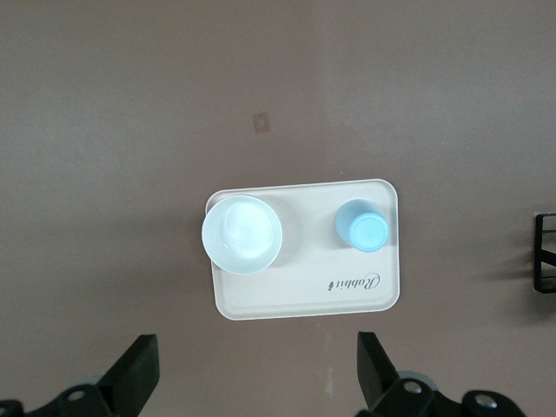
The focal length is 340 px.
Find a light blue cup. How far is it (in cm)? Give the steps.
Pixel: (361, 228)
Edges: (346, 241), (377, 211)
Apparent span = sqrt((377 - 346)^2 + (241 - 211)^2) = 43 px
Real span: about 5.8 cm
Depth = focal length * real span / apparent span = 340 * 5.8 / 43 = 45.9 cm
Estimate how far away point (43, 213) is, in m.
0.557
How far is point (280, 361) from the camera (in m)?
0.585
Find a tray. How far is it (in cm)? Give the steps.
Pixel: (319, 277)
Edges: (300, 185), (309, 315)
Apparent span = sqrt((309 - 300)^2 + (315 - 185)^2) = 130 px
Real span: about 22.0 cm
Depth = focal length * real span / apparent span = 340 * 22.0 / 130 = 57.5 cm
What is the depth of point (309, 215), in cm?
54.7
